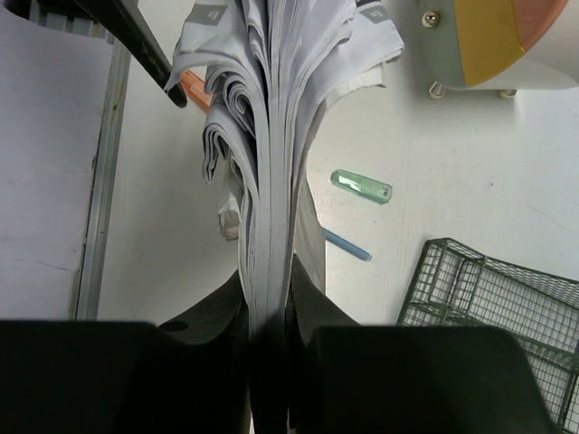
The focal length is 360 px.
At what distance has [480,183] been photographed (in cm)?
53.5

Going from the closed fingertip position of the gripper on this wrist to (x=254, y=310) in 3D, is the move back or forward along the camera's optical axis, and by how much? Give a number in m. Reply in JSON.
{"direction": "back", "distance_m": 0.058}

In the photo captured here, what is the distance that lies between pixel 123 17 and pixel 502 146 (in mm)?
571

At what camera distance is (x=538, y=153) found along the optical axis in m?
0.561

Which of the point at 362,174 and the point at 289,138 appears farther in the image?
the point at 362,174

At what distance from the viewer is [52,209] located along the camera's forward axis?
0.409 metres

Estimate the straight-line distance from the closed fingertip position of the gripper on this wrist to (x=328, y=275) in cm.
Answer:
33.4

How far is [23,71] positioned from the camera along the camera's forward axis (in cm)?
41.7

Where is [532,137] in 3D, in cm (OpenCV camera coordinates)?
(38.9, -13.5, 56.1)

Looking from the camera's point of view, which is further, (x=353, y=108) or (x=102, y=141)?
(x=353, y=108)

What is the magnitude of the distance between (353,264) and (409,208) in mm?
117

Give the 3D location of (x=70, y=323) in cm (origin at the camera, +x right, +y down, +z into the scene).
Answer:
(-2.1, 1.0, 3.4)

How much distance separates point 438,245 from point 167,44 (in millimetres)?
457

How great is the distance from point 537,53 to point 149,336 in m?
0.460

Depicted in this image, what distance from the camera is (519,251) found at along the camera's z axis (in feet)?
1.765

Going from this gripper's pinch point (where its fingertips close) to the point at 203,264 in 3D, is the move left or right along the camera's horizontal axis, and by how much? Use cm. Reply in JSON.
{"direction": "left", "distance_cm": 10.2}

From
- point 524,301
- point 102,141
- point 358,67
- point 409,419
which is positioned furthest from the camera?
point 524,301

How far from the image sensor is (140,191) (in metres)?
0.435

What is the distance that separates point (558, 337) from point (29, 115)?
0.789m

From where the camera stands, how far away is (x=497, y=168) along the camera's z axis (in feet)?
1.781

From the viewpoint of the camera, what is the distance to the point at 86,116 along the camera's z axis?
42.7 cm

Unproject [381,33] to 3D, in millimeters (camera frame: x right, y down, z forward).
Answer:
(22, -46, 86)

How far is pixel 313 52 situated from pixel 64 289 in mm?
434

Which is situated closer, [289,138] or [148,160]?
[289,138]

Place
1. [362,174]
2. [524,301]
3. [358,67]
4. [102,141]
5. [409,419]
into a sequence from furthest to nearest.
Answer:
[524,301], [362,174], [102,141], [358,67], [409,419]

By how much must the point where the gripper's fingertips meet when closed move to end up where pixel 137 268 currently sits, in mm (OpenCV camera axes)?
(-177, 40, 277)

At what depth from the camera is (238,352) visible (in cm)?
7.0
